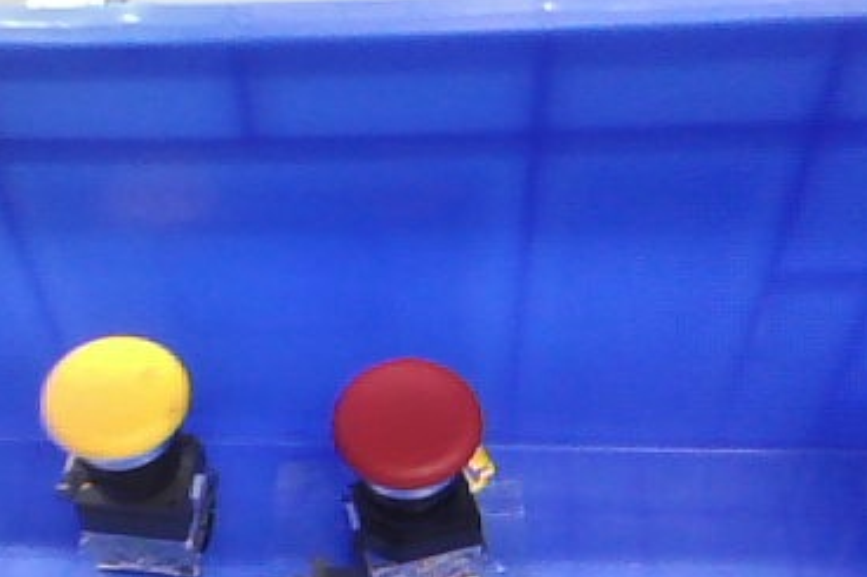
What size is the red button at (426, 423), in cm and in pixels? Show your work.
Real span ≈ 3.7 cm
Endpoints: (335, 423), (481, 423)
Span in the image = 481 - 335 = 146 px
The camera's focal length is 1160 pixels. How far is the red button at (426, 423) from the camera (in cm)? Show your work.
Depth = focal length · real span / span in the image = 1160 · 3.7 / 146 = 29.4 cm
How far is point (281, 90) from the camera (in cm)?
27.6
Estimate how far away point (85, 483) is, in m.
0.334
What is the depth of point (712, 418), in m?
0.357
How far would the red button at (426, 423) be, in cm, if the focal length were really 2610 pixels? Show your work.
Depth = focal length · real span / span in the image = 2610 · 3.7 / 146 = 66.1 cm
